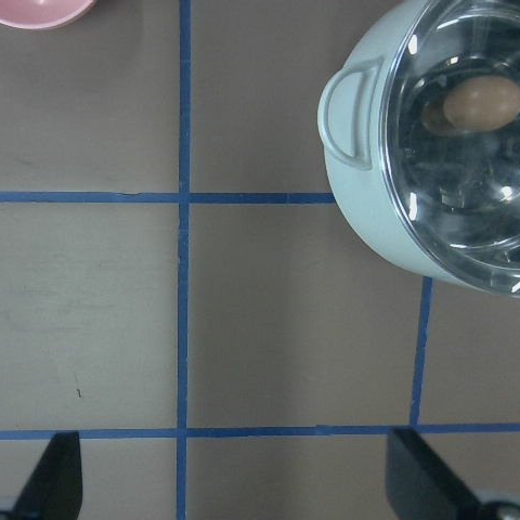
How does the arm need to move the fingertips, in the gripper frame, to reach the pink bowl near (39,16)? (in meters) 0.136m to the left / 0.230m up / 0.273m forward
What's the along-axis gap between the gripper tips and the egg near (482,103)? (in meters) About 0.239m
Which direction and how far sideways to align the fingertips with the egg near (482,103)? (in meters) 0.212m to the right
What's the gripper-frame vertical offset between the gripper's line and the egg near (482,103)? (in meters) 0.155m up
